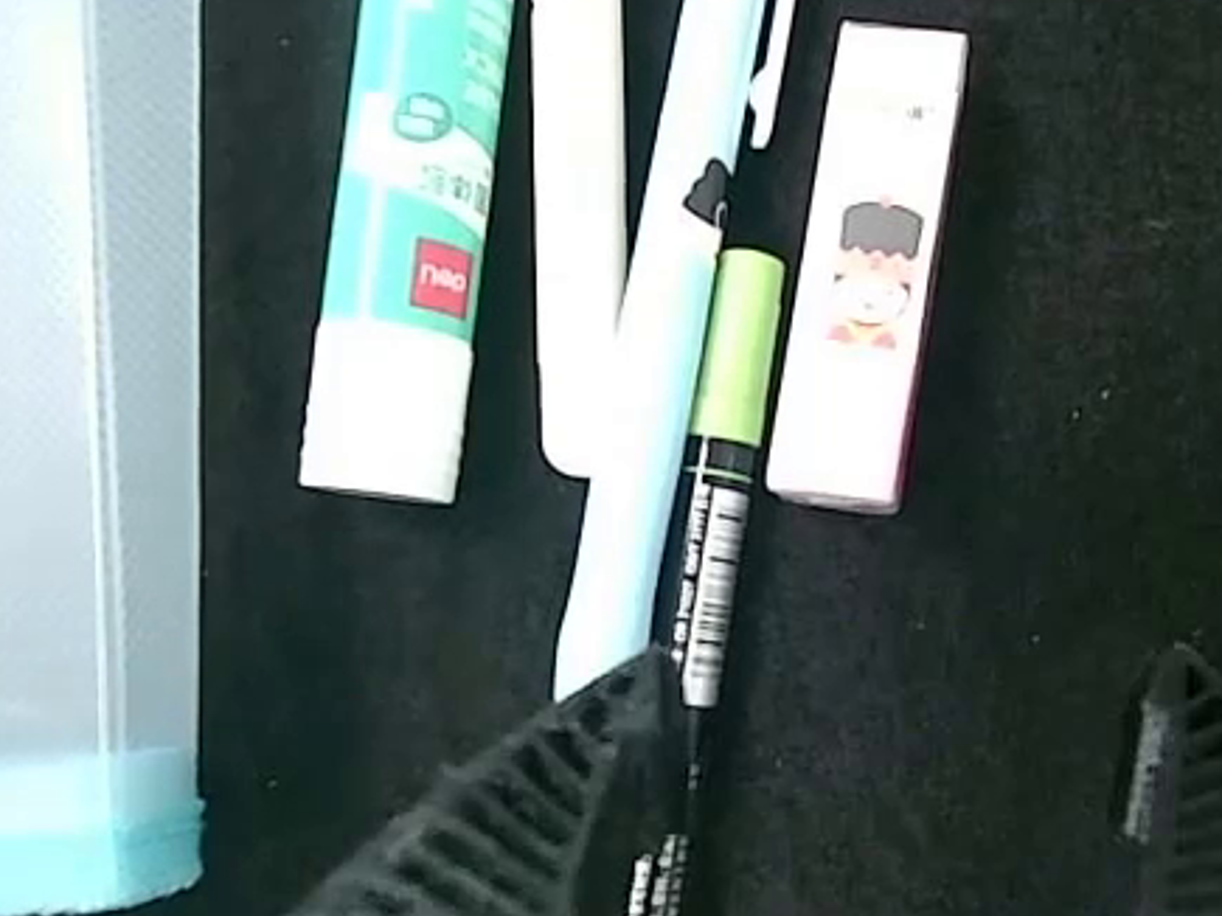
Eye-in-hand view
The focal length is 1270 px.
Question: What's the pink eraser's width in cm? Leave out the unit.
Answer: 1.6

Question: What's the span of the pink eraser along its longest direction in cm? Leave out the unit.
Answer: 6.0

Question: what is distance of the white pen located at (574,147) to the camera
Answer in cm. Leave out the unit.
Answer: 17.1

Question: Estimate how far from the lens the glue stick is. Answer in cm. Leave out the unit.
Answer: 16.5

